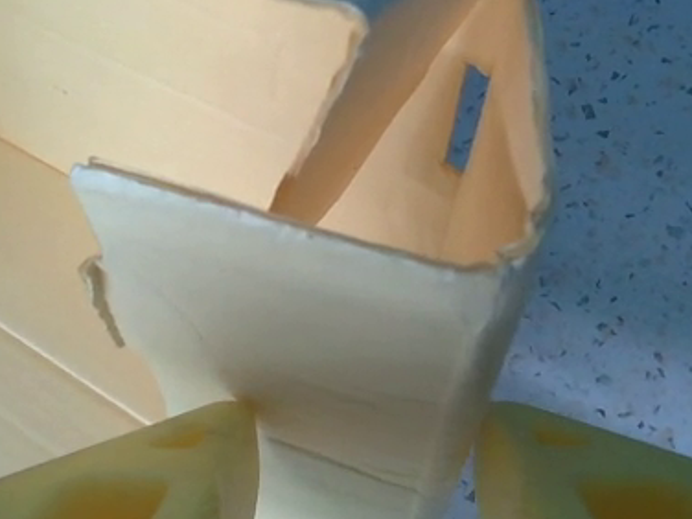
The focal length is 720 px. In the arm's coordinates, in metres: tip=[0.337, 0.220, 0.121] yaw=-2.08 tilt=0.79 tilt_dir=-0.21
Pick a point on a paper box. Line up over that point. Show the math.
Paper box: pixel (149, 13)
Spot straight below the gripper: (364, 437)
Gap right in the picture ≈ -0.041 m
Gap up in the picture ≈ 0.071 m
Picture right, in the arm's axes = (cos(yaw), sin(yaw)) = (cos(-2.08), sin(-2.08)) = (-0.487, -0.873)
Picture up, in the arm's axes = (-sin(yaw), cos(yaw)) = (0.873, -0.487)
Move = gap right × picture right + gap up × picture up = -0.041 × (-0.487, -0.873) + 0.071 × (0.873, -0.487) = (0.082, 0.001) m
New position = tip + move = (0.337, 0.220) + (0.082, 0.001) = (0.419, 0.221) m
Distance to move = √(0.082² + 0.001²) = 0.082 m
Lined up before moving (within 0.02 m)? 0.082 ≥ 0.02, so no
